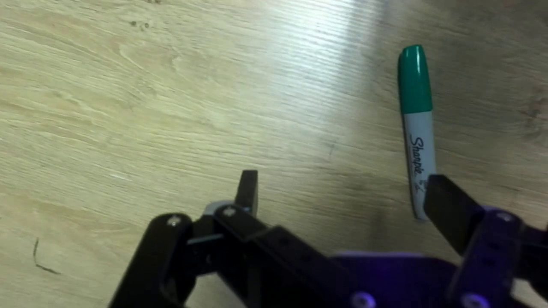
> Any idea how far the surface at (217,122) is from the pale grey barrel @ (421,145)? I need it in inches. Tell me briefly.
About 6.4 inches.
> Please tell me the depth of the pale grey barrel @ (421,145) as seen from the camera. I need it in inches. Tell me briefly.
Estimated at 9.3 inches.
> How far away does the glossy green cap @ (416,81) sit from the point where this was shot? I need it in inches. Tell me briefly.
About 9.3 inches from the camera.
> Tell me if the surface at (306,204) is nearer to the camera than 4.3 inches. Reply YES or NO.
NO
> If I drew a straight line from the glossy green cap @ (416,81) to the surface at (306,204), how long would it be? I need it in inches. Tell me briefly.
5.1 inches or so.
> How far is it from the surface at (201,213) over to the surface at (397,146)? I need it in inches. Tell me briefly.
Around 6.9 inches.
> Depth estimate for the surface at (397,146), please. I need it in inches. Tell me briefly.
Roughly 10.1 inches from the viewpoint.
